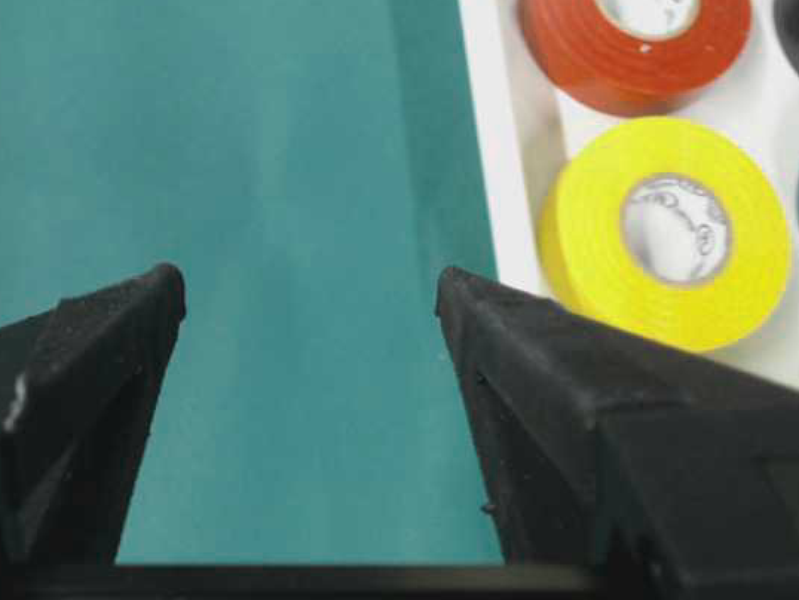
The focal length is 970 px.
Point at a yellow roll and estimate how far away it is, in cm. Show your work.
Position in the image: (666, 170)
Endpoints: (553, 188), (787, 272)
Size in pixels = sqrt((787 - 553)**2 + (272 - 188)**2) = 249 px
Actual size ~ 7.5 cm
Distance = focal length * actual size / size in pixels = 970 * 7.5 / 249 = 29.2 cm
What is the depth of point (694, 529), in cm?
7.8
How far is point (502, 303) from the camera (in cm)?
12.9
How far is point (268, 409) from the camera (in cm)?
27.9
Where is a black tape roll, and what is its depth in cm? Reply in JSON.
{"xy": [790, 5], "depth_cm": 33.0}
